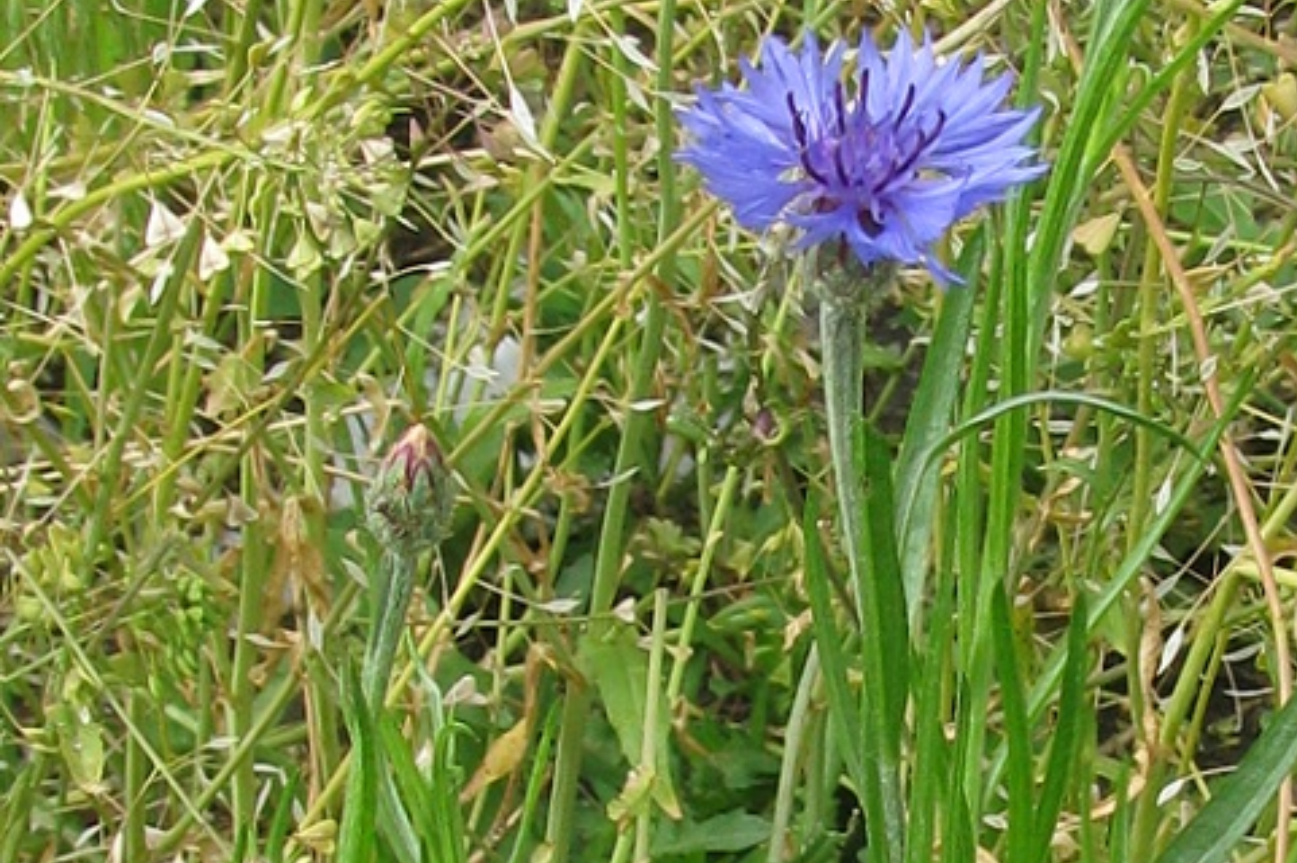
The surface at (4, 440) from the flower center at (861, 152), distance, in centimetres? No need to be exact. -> 21cm
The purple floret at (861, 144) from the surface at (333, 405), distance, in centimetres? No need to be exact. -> 18cm
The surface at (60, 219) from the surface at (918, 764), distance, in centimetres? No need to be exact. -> 20cm
